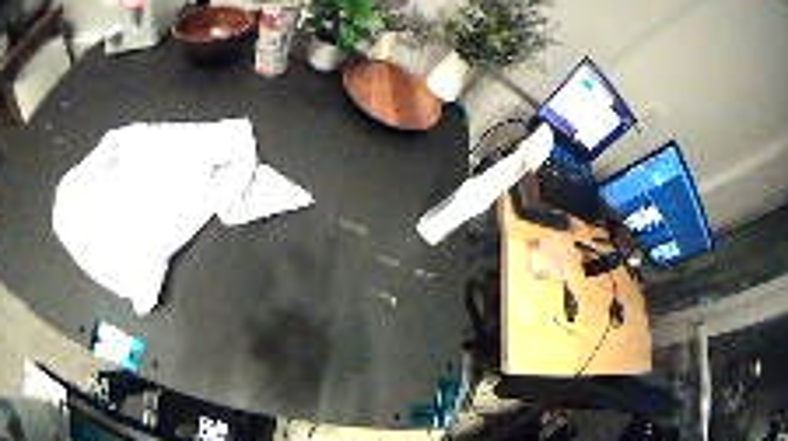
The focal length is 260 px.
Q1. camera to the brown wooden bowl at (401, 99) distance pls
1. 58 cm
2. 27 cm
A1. 1.

